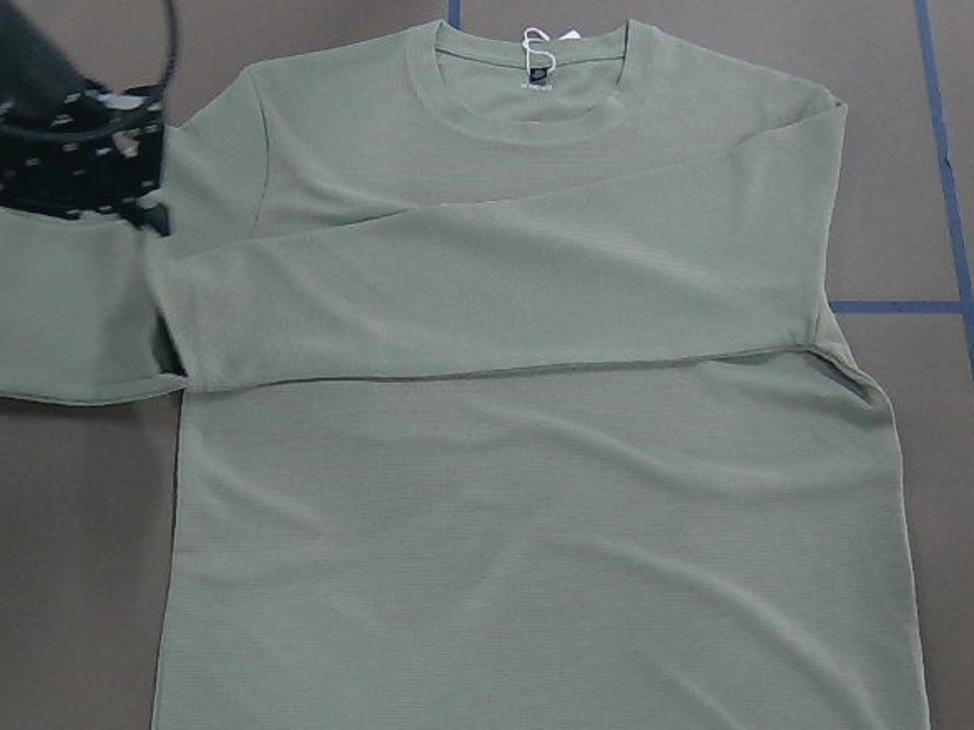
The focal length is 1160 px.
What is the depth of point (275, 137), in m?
0.940
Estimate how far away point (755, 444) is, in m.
0.859
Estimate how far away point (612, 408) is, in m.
0.867
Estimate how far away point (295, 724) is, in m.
0.785
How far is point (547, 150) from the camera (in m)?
0.945
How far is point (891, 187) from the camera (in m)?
0.940
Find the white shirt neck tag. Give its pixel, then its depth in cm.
(537, 62), 97.5 cm
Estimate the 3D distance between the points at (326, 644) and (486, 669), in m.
0.111
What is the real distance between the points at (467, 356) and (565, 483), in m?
0.121
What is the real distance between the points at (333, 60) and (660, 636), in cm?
54.5
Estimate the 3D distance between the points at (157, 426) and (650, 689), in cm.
40.5
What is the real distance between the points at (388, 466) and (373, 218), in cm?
20.6
